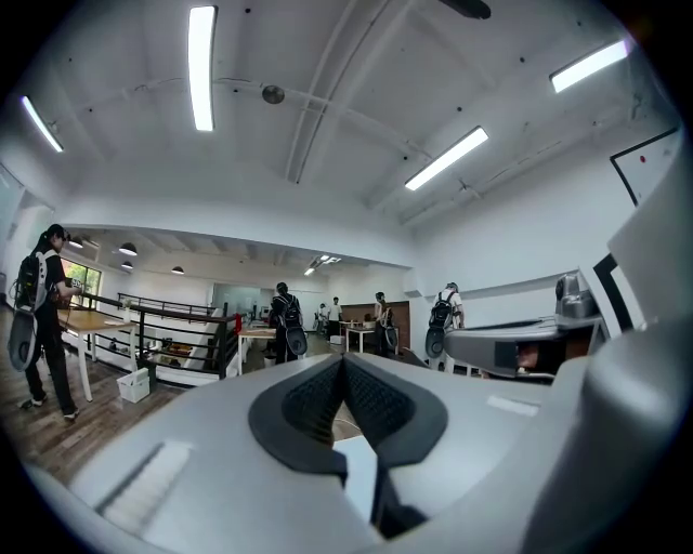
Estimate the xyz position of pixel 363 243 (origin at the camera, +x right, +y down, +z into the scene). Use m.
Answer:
(0.400, -0.609, 3.153)

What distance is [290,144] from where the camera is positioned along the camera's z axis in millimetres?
2110

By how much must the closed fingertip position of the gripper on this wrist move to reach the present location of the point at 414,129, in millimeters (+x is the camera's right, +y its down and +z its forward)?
(947, -2010, 1539)

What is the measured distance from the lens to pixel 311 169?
8.283ft

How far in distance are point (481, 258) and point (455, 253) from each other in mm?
536

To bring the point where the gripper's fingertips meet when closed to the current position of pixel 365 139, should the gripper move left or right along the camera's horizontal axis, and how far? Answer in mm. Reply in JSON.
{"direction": "right", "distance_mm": 325}

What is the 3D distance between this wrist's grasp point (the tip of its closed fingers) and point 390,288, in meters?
4.858

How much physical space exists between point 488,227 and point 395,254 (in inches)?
75.24

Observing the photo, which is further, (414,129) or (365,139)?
(365,139)

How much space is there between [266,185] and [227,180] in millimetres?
692

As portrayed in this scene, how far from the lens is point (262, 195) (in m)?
2.453

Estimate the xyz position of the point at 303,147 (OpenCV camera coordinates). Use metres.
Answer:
(-0.592, -1.934, 2.073)

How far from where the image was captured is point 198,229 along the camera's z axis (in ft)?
6.275

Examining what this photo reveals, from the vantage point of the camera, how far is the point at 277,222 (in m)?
2.494

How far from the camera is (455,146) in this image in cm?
133.0

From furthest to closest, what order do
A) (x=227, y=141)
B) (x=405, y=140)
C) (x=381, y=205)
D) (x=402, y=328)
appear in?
(x=402, y=328), (x=381, y=205), (x=227, y=141), (x=405, y=140)

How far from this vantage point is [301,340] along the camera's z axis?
2.361 meters

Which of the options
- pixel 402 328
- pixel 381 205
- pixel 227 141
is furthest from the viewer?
pixel 402 328

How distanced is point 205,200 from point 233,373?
9.248ft

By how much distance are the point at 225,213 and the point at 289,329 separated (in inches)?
82.09

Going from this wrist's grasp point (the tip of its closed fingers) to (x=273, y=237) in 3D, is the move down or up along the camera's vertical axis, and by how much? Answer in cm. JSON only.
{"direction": "up", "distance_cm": 64.3}

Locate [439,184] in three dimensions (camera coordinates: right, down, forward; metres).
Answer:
(1.772, -1.671, 2.528)

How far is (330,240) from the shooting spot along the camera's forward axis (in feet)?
9.376

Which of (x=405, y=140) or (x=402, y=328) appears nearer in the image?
(x=405, y=140)

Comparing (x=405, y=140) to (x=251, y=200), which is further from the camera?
(x=251, y=200)

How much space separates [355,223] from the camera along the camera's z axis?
3178 millimetres

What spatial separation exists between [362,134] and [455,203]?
223.2 centimetres
